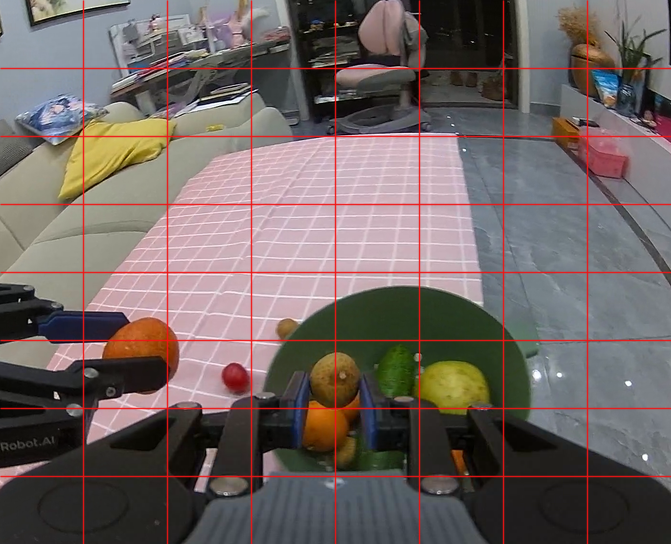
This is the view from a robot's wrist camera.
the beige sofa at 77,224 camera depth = 33.4 inches
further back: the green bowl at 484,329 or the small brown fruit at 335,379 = The green bowl
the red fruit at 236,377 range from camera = 13.5 inches
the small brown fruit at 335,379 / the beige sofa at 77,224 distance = 41.5 inches
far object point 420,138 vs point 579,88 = Point 579,88
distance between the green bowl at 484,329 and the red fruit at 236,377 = 9.5 inches
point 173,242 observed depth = 24.9 inches
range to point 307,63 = 94.5 inches
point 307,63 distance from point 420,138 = 80.3 inches
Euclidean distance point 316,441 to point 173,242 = 20.4 inches
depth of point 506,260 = 41.9 inches
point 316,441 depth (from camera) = 9.8 inches
